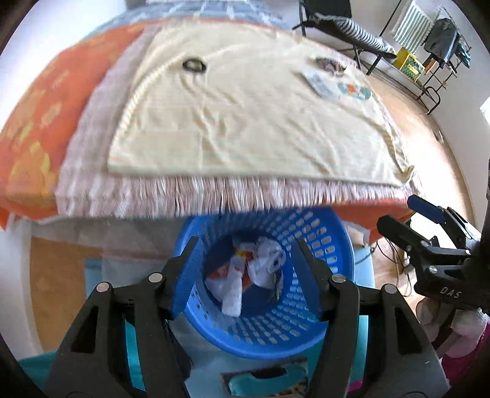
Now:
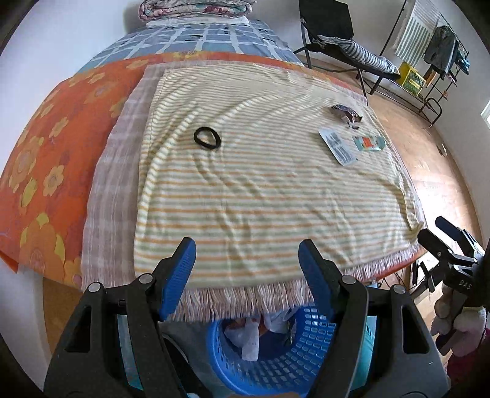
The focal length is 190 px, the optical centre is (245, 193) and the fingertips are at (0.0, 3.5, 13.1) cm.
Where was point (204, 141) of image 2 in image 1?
[191, 67]
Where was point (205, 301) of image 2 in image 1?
[172, 190]
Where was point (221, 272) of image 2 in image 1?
[191, 160]
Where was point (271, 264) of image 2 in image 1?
[245, 158]
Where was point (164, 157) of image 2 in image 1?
[153, 79]
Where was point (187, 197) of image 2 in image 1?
[169, 103]
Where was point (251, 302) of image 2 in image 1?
[221, 194]
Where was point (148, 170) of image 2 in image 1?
[138, 87]
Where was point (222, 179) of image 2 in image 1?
[203, 92]
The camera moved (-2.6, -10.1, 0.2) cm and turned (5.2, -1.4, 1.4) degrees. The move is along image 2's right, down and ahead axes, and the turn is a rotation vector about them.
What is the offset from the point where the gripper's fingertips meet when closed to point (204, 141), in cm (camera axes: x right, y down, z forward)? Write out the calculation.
In image 1: (191, 67)
Lens distortion: too large to triangulate
Depth ~ 26.4 cm
Right of the camera ~ -6.0 cm
Down from the camera ~ -7.6 cm
From the fingertips = (right, down, depth) - fingertips = (-6.0, -7.6, 26.4) - (0.0, 3.5, 13.1) = (-6.0, -11.1, 13.3) cm
Between the fingers? no
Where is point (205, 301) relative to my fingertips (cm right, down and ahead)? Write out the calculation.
In image 1: (172, 190)
Lens distortion: too large to triangulate
Depth ~ 17.5 cm
Right of the camera ~ -4.2 cm
Down from the camera ~ 11.5 cm
From the fingertips = (right, down, depth) - fingertips = (-4.2, 11.5, 17.5) - (0.0, 3.5, 13.1) = (-4.2, 8.0, 4.4) cm
Between the fingers? no
